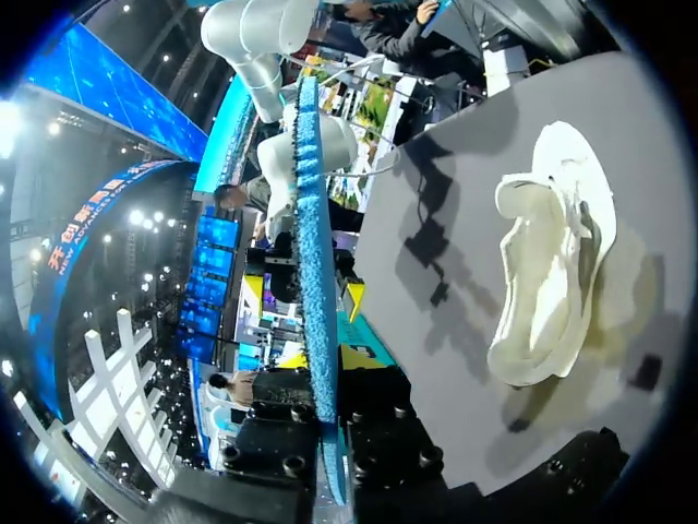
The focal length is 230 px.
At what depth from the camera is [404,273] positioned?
1.865 ft

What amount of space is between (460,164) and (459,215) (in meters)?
0.118

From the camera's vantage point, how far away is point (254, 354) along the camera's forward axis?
5363 millimetres

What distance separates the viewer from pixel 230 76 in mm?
3995

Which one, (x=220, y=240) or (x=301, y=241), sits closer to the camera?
(x=301, y=241)

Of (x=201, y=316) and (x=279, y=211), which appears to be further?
(x=201, y=316)

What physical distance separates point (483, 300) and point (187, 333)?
270.48 inches

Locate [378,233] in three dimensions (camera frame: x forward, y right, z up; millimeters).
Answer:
(788, 128, 98)

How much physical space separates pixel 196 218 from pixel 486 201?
6.139 meters

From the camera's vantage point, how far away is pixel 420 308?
464 millimetres

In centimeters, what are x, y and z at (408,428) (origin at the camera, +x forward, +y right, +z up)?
(5.6, 2.1, -5.2)

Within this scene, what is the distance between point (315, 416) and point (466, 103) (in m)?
2.079

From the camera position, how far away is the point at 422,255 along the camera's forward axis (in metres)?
0.503

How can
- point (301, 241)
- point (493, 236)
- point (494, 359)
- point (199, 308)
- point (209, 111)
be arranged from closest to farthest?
point (301, 241), point (494, 359), point (493, 236), point (209, 111), point (199, 308)

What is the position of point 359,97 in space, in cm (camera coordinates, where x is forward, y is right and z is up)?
(218.1, 20.1, 189.2)

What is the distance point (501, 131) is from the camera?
0.289 metres

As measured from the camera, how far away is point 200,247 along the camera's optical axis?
511.6 cm

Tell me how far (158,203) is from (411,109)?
5134 millimetres

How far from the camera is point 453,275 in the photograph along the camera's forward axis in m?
0.388

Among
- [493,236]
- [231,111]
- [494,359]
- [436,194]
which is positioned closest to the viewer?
[494,359]

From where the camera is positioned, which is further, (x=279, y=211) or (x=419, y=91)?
(x=419, y=91)

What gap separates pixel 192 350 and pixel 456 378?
274.81 inches

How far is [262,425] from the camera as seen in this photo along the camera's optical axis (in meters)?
0.058
